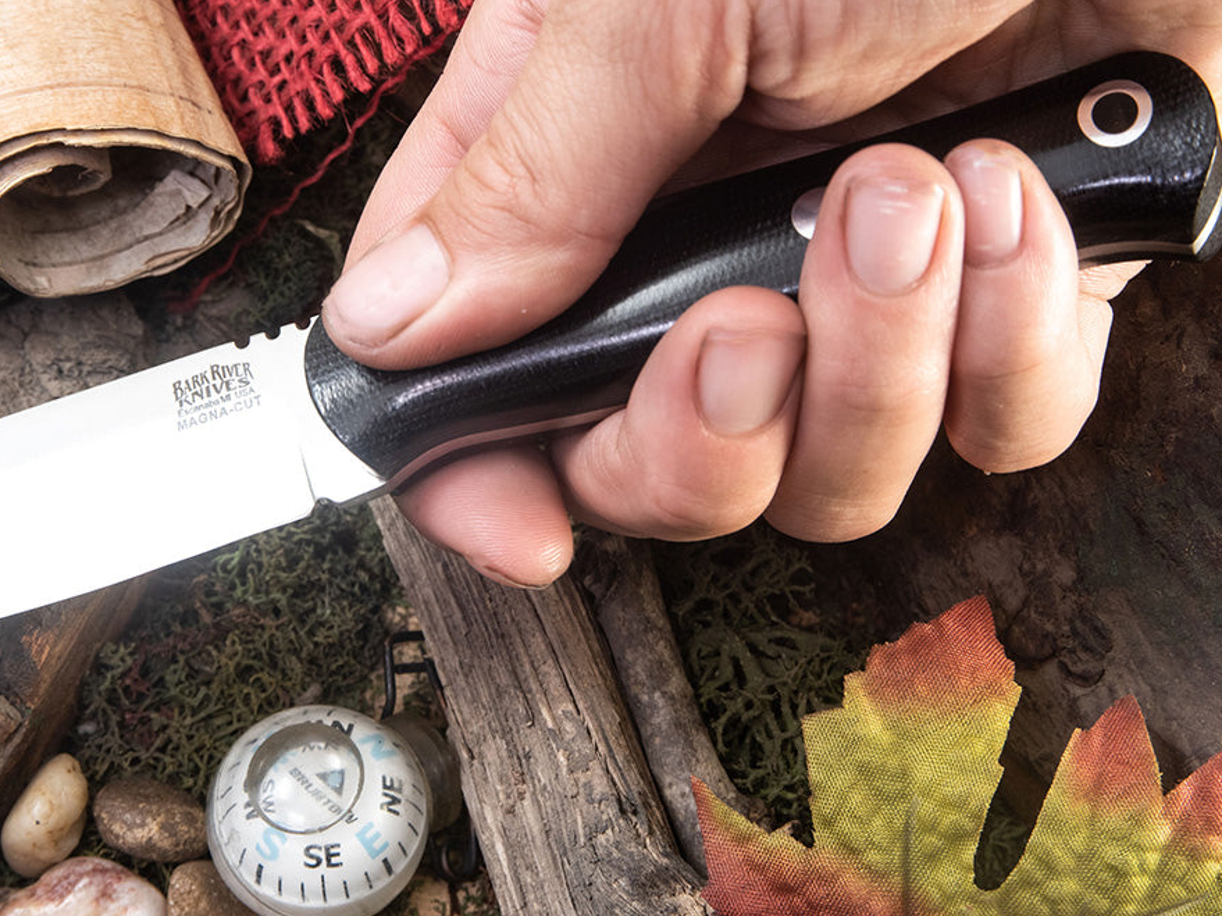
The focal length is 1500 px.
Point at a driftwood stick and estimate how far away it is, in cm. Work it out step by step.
Location: (656, 684)
Opposite edges: (599, 534), (704, 869)
Apparent span = sqrt((704 - 599)^2 + (869 - 534)^2) = 351 px
Actual span: about 5.1 cm
Distance from the camera = focal length * actual span / apparent span = 1500 * 5.1 / 351 = 21.8 cm
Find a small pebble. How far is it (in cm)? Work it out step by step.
Location: (46, 819)
Opposite edges: (20, 872), (72, 756)
Apparent span = sqrt((72 - 20)^2 + (872 - 756)^2) = 127 px
Actual span: about 1.8 cm
Distance from the camera = focal length * actual span / apparent span = 1500 * 1.8 / 127 = 21.3 cm
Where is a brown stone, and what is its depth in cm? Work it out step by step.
Location: (150, 820)
Opposite edges: (95, 799), (206, 847)
Apparent span = sqrt((206 - 95)^2 + (847 - 799)^2) = 121 px
Actual span: about 1.8 cm
Distance from the camera = focal length * actual span / apparent span = 1500 * 1.8 / 121 = 22.3 cm
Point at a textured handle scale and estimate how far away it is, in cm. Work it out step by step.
Location: (761, 231)
Opposite edges: (326, 417), (1208, 110)
Apparent span = sqrt((1208 - 326)^2 + (417 - 110)^2) = 934 px
Actual span: about 11.2 cm
Distance from the camera = focal length * actual span / apparent span = 1500 * 11.2 / 934 = 18.0 cm
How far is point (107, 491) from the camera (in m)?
0.196
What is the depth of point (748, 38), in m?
0.172
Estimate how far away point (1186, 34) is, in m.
0.192
